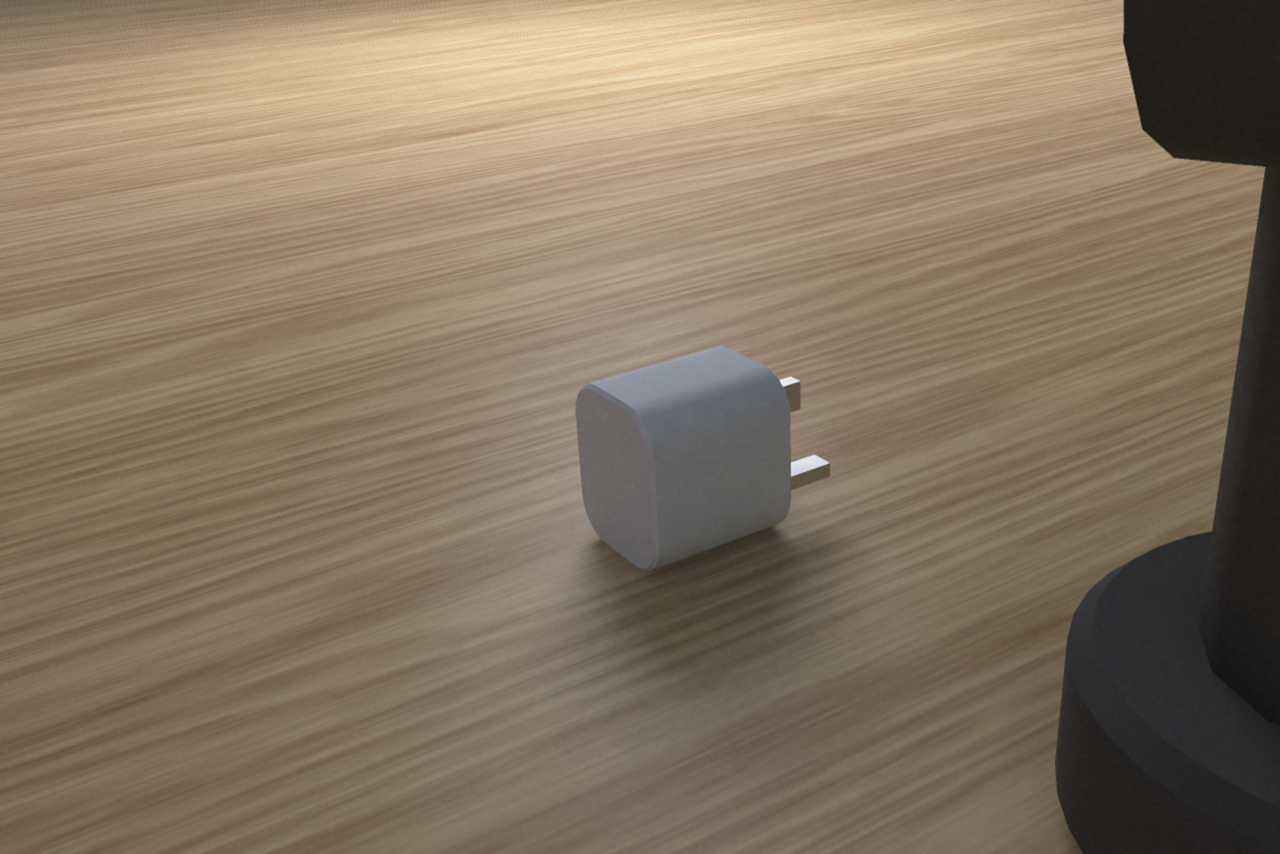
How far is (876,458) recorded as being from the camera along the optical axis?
1.198 ft

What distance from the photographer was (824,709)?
26.2cm

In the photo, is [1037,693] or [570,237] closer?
[1037,693]

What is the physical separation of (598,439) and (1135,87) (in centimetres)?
16.8

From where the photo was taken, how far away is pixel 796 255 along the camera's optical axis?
1.794 feet

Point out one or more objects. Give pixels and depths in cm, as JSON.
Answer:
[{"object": "charger", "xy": [688, 455], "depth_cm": 30.0}]

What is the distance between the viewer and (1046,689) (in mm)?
264

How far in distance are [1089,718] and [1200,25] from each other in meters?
0.108

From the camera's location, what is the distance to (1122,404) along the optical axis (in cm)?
39.0

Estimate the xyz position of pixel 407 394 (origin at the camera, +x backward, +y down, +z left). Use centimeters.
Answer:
(-42.8, -1.1, 7.8)

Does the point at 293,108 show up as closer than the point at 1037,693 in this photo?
No

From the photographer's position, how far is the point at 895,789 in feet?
0.783

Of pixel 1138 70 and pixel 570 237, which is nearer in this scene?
pixel 1138 70

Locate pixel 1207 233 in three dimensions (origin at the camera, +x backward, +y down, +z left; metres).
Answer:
(-0.543, -0.082, -0.240)

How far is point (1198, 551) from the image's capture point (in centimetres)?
24.3

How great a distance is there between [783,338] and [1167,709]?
26.9 centimetres

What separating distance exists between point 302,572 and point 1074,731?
19.2 cm

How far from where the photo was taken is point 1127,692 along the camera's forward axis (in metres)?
0.205
